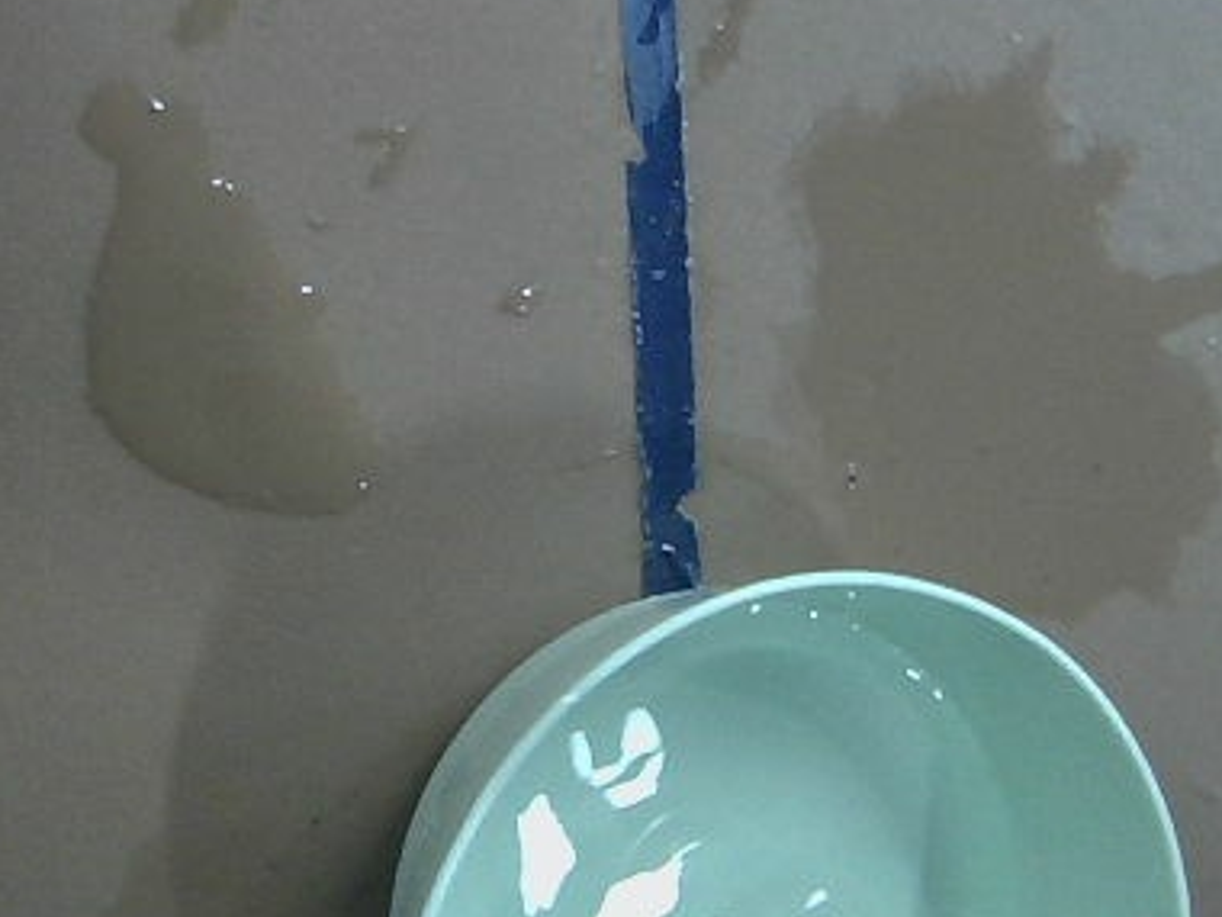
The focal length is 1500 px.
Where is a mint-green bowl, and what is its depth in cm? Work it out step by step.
Pixel: (821, 812)
Opposite edges: (416, 814), (1165, 814)
Apparent span = 1165 - 416 = 749 px
True span: about 10.7 cm
Distance from the camera = focal length * true span / apparent span = 1500 * 10.7 / 749 = 21.4 cm
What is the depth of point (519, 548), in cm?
22.9
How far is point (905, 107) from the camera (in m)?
0.249
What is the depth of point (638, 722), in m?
0.225
